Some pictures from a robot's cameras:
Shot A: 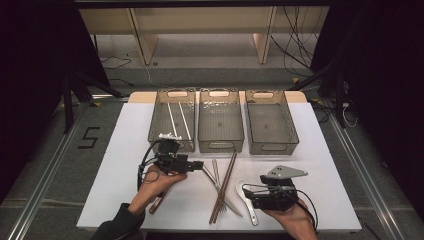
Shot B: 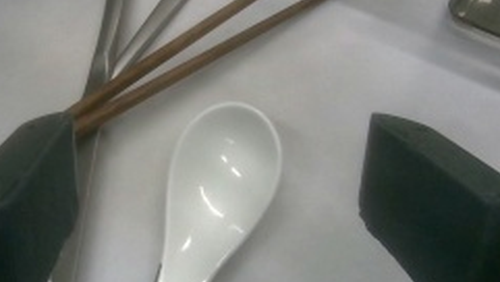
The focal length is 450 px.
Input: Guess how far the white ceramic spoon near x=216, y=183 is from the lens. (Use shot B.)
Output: ~17.5 cm
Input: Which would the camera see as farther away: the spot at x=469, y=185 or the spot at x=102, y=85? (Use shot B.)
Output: the spot at x=102, y=85
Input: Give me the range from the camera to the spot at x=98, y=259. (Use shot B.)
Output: ~17.3 cm
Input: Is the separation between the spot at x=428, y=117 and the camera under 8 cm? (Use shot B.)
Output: no
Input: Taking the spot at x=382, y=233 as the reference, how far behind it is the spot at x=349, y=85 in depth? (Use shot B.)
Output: ~11.5 cm
